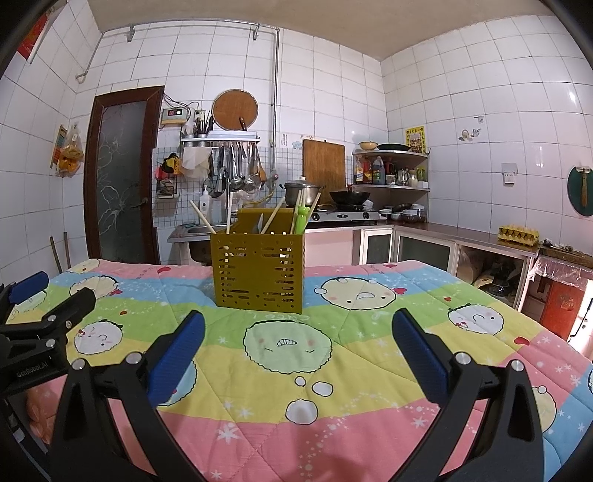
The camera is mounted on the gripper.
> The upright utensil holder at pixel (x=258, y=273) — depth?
~0.359 meters
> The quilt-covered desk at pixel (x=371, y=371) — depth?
~0.215 meters
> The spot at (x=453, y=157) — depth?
~1.561 meters
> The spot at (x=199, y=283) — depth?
~0.453 meters
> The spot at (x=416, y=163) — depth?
~1.901 meters
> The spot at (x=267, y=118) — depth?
~1.669 meters
